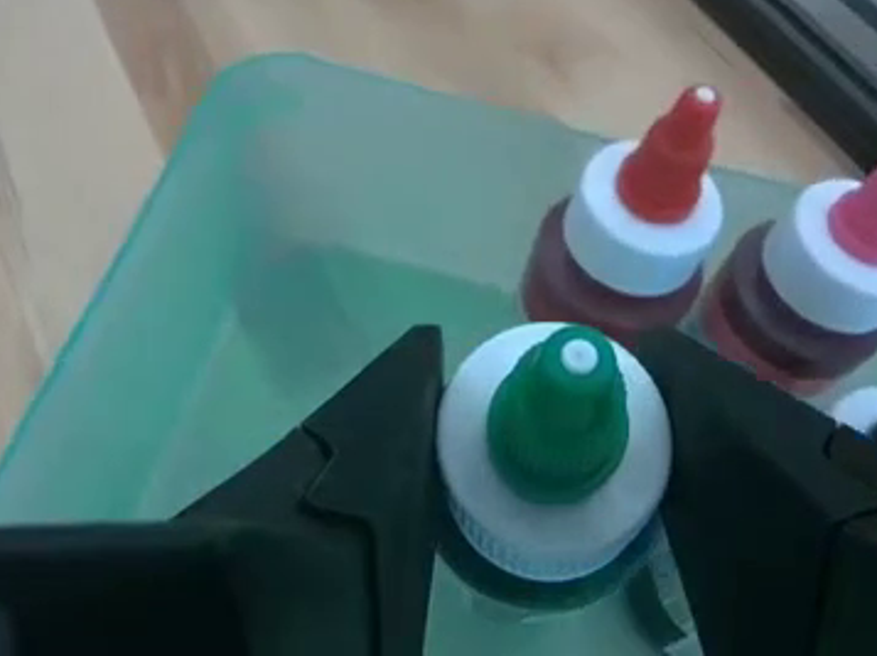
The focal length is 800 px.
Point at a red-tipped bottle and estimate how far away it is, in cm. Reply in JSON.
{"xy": [612, 278], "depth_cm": 14.9}
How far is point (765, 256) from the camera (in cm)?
15.8
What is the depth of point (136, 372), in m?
0.17
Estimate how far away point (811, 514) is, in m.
0.06
